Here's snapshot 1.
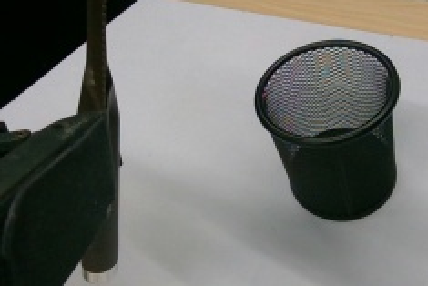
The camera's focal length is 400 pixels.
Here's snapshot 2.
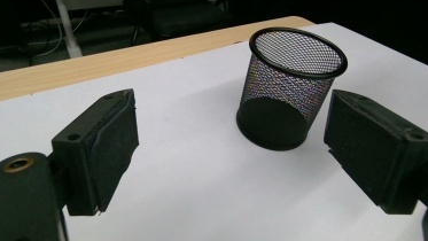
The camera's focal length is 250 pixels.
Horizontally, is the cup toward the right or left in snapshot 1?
right
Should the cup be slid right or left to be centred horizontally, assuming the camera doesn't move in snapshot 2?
left
